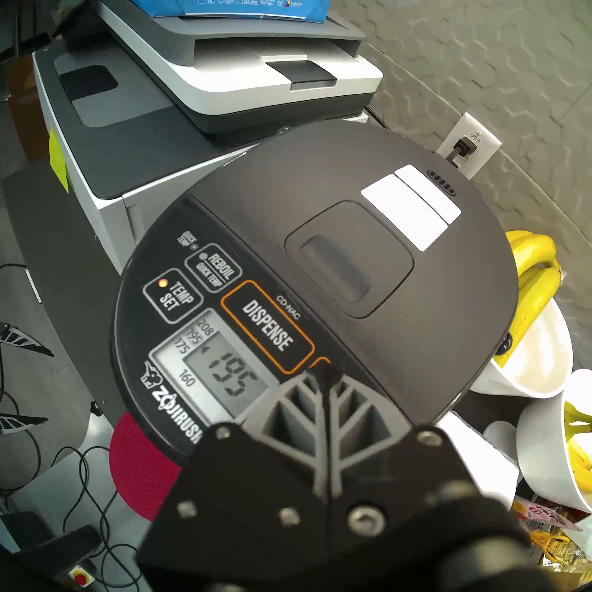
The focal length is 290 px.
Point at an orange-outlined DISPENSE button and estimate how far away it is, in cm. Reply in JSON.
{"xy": [256, 313], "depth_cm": 12.7}
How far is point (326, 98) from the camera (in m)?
0.330
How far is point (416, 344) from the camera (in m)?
0.146
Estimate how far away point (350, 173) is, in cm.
18.5
